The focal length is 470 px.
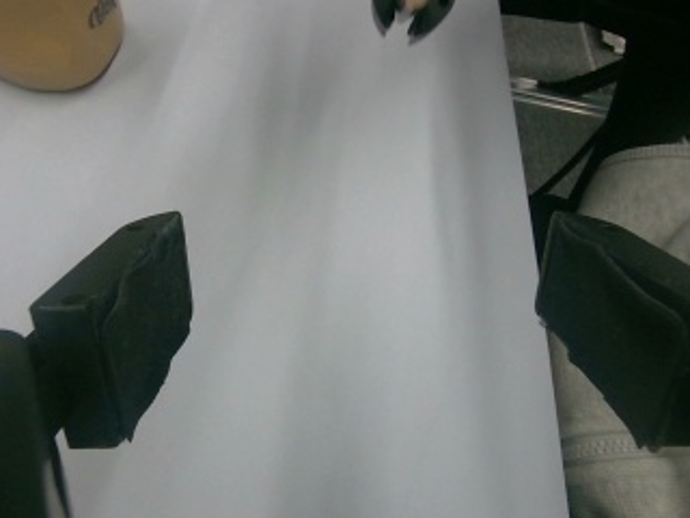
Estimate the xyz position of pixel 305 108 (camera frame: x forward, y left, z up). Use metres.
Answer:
(0.268, 0.023, 0.086)

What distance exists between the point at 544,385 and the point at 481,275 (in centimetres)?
5.7

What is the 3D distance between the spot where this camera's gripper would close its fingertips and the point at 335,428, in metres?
0.09

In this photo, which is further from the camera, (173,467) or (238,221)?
(238,221)

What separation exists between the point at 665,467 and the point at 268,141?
248 mm

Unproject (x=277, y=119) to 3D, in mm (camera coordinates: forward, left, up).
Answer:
(261, 38, 78)

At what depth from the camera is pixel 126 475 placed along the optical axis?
0.538 feet

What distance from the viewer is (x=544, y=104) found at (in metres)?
1.32

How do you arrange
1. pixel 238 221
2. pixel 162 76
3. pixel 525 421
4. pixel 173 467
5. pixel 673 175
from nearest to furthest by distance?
pixel 173 467, pixel 525 421, pixel 238 221, pixel 162 76, pixel 673 175

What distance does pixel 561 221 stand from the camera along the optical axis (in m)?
0.09

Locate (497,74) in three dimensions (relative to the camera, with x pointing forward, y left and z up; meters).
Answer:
(0.310, -0.100, 0.122)

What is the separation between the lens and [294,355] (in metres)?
0.20

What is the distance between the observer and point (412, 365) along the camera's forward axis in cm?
20.1

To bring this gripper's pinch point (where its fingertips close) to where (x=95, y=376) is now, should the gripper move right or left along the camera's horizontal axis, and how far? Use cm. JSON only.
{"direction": "left", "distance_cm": 4.5}

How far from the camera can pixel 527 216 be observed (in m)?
0.25

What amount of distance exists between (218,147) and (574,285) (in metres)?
0.20

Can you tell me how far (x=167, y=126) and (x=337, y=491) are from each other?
19.7 centimetres

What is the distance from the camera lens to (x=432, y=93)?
291 mm

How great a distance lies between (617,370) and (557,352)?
192 millimetres

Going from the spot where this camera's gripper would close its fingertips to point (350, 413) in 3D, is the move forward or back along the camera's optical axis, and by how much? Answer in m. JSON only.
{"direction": "forward", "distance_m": 0.074}

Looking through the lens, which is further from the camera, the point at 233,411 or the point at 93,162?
the point at 93,162

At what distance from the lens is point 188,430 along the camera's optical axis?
17.5 centimetres

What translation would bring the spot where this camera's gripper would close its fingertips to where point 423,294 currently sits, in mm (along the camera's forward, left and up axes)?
(106, -29, -10)

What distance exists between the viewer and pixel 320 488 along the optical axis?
17.2cm

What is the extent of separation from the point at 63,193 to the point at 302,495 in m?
0.17

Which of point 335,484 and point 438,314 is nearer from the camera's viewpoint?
point 335,484

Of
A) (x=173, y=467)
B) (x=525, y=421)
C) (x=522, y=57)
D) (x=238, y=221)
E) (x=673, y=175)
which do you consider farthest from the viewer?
(x=522, y=57)
